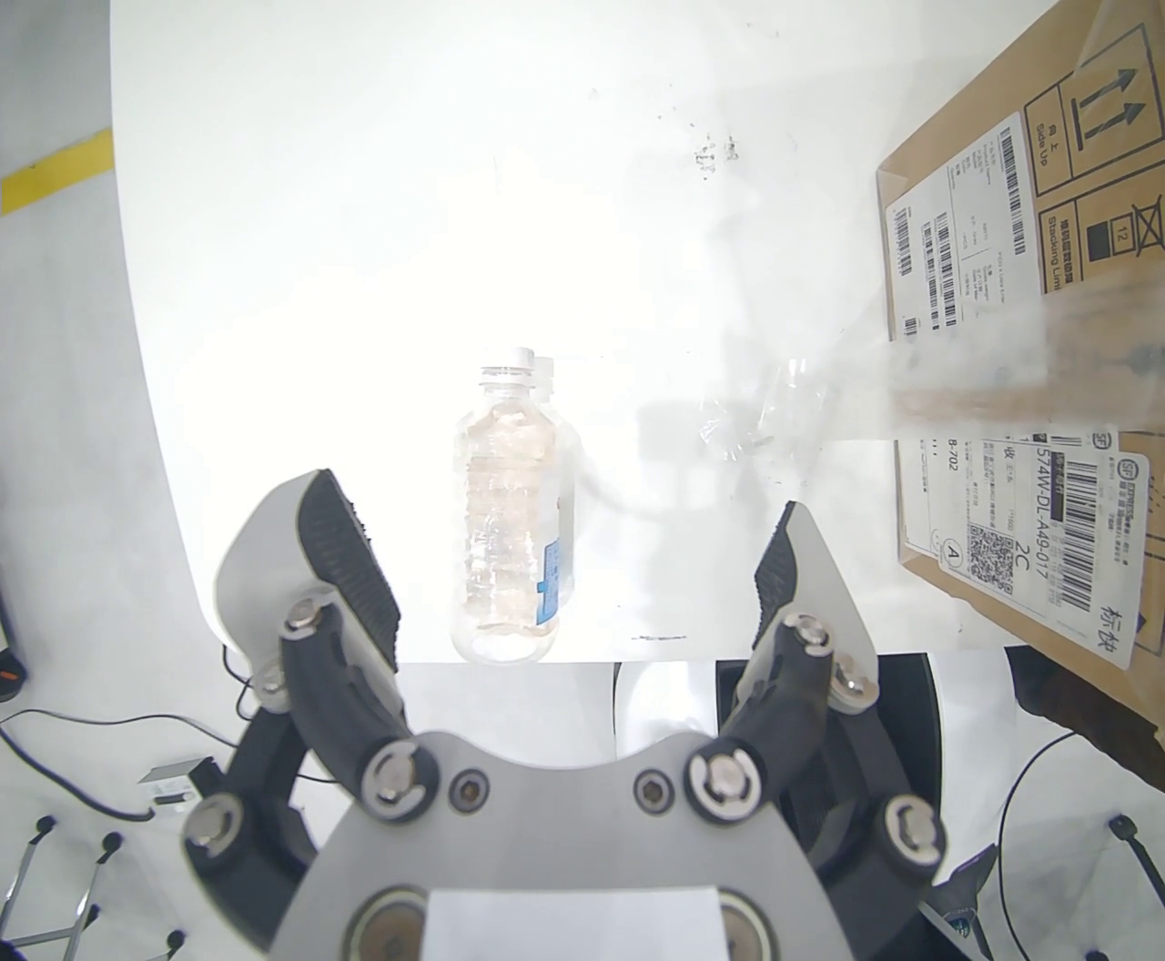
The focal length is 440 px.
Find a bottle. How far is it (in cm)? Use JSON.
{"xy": [507, 445], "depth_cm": 23.4}
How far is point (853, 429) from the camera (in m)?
0.261
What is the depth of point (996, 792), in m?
0.582
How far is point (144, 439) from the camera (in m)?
1.045
